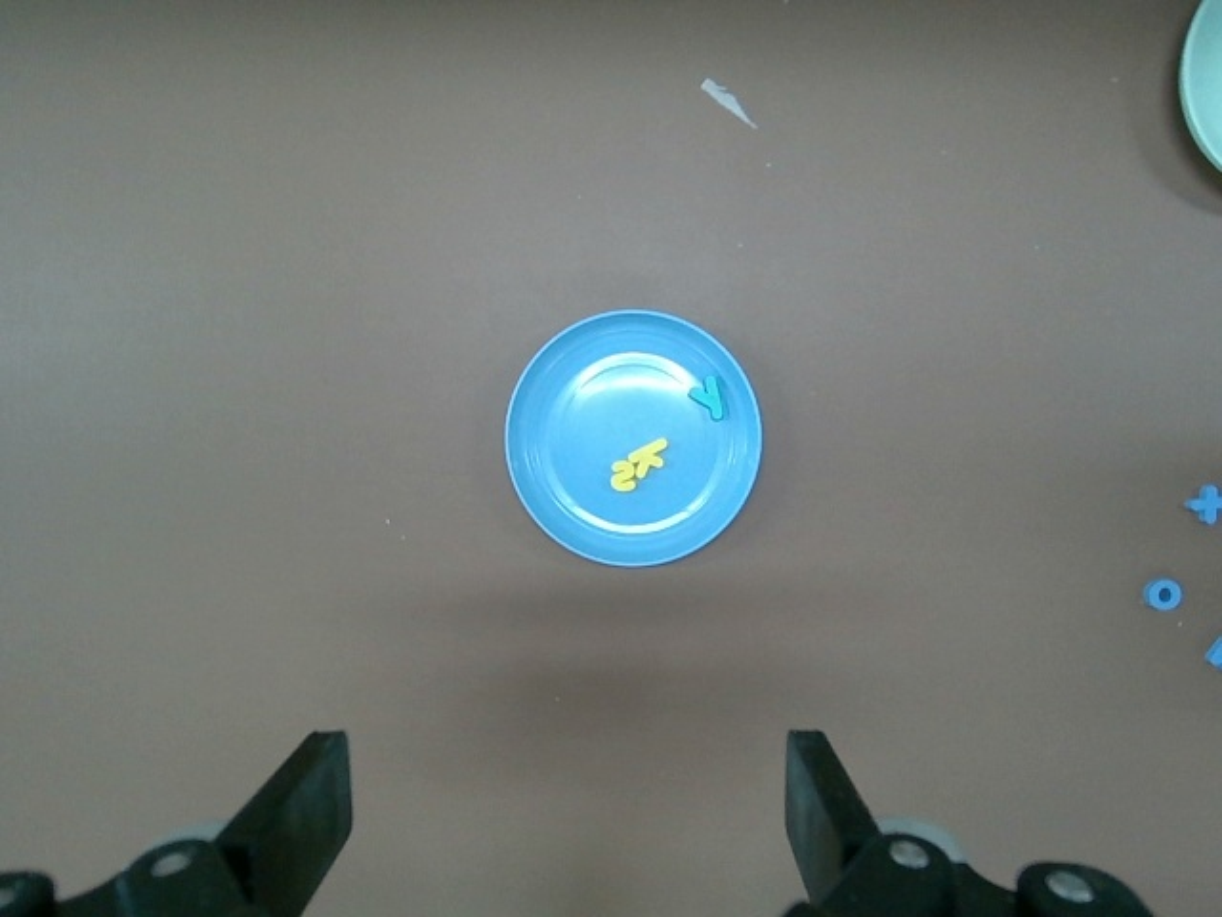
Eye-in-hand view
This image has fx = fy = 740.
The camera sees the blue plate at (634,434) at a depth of 59.0 cm.
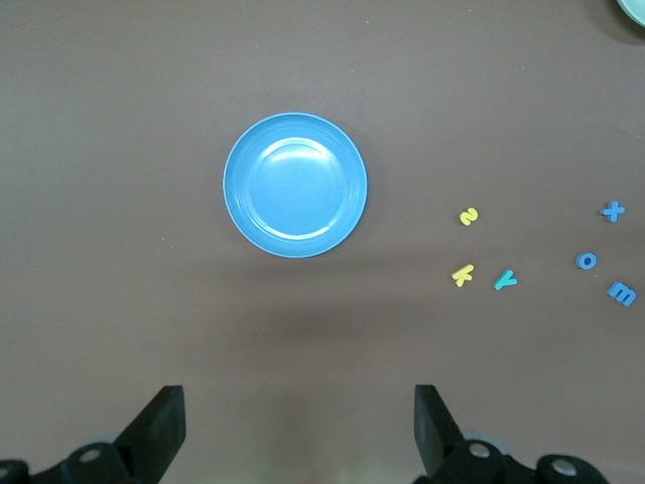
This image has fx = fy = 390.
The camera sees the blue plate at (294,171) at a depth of 55.1 cm.
